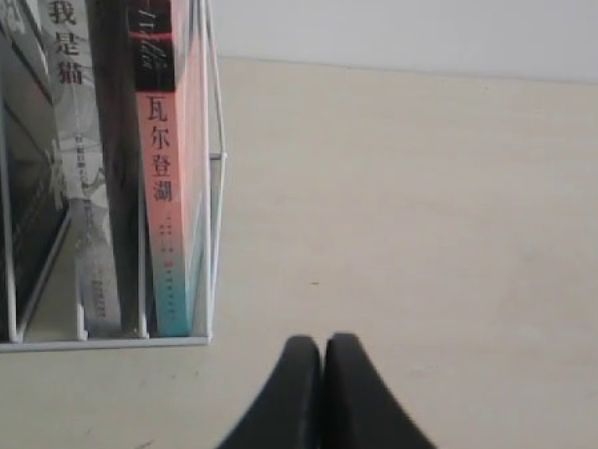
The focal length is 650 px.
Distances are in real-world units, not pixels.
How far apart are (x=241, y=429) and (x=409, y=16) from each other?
1.980 feet

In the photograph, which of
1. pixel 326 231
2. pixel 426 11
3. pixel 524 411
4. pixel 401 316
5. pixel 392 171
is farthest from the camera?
pixel 426 11

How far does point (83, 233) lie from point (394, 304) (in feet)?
0.589

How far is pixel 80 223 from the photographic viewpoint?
0.312 m

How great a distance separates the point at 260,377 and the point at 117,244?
0.099 metres

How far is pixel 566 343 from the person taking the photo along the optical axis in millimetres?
369

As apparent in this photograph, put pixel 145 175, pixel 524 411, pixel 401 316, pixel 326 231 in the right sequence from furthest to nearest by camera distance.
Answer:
pixel 326 231
pixel 401 316
pixel 524 411
pixel 145 175

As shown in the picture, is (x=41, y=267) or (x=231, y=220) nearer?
(x=41, y=267)

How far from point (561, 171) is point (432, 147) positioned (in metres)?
0.104

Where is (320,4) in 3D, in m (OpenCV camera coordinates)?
(0.021, -0.214, 0.634)

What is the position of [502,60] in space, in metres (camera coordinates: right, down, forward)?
(0.205, -0.165, 0.649)

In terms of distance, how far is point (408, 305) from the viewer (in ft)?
1.272

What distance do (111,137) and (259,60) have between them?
39.7cm

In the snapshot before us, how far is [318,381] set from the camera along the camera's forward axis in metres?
0.098

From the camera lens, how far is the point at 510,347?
0.365 metres

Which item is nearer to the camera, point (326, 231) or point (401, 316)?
point (401, 316)

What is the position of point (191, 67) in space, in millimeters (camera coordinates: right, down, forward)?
(-51, -75, 315)

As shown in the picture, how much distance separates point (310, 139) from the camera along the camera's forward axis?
0.544m

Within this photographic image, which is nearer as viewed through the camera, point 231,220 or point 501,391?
point 501,391

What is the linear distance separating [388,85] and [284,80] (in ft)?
0.333

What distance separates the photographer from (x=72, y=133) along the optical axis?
285mm

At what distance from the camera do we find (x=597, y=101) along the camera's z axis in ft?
2.053

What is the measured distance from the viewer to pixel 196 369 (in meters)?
0.345
